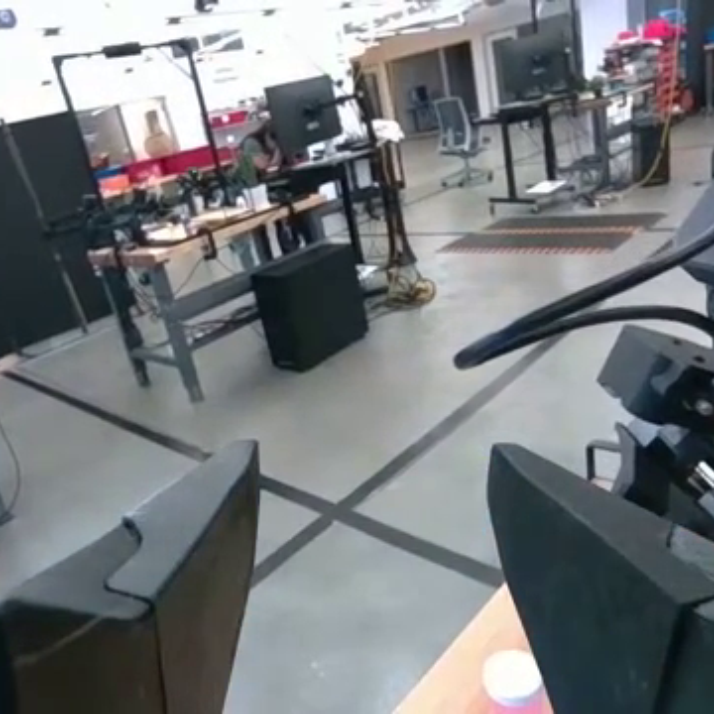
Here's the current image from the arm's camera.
* **remaining TCP advance to the pink-capped bottle @ 510,681:** 12.7 cm.
* **fingertip-to-pink-capped bottle @ 510,681 lateral offset:** 7.3 cm to the right.
